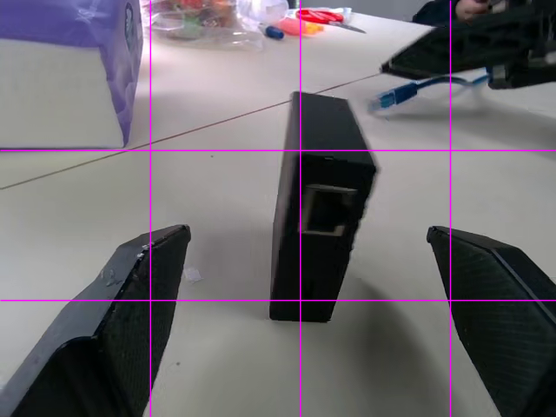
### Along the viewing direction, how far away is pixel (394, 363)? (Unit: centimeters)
9.1 cm.

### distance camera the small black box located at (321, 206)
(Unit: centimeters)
7.5 cm.

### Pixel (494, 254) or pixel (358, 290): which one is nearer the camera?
Pixel (494, 254).

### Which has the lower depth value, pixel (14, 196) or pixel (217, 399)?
Pixel (217, 399).

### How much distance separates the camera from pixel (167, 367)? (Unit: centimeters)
8.1 cm.

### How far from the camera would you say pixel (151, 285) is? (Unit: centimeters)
7.4 cm.

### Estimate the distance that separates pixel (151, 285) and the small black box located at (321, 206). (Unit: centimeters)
4.0 cm.

